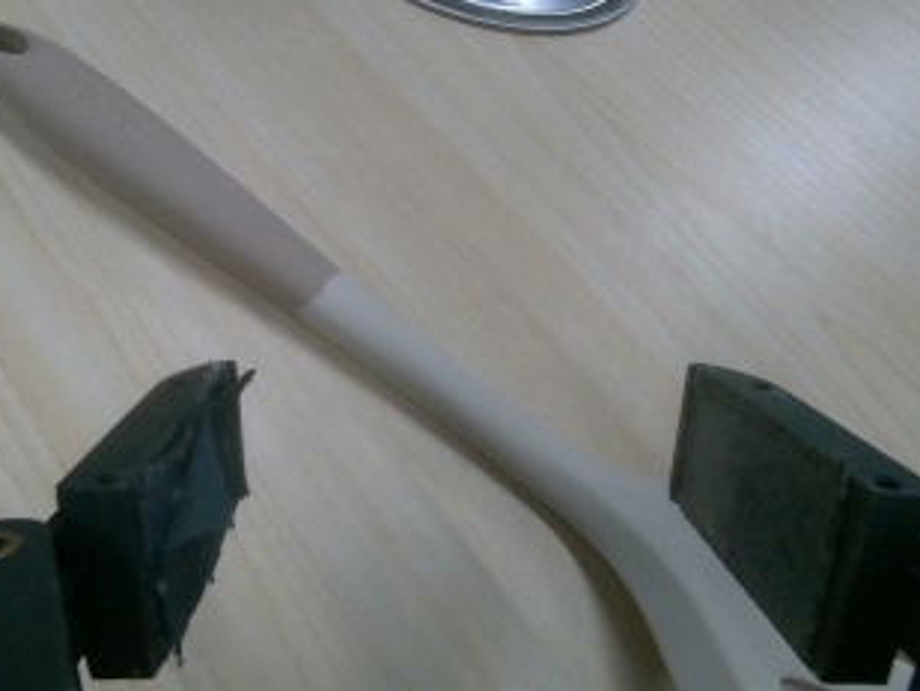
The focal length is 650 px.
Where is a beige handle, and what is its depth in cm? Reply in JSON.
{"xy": [102, 129], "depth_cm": 16.4}
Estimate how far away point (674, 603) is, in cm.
13.9
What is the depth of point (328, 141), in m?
0.193
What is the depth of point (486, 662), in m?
0.132
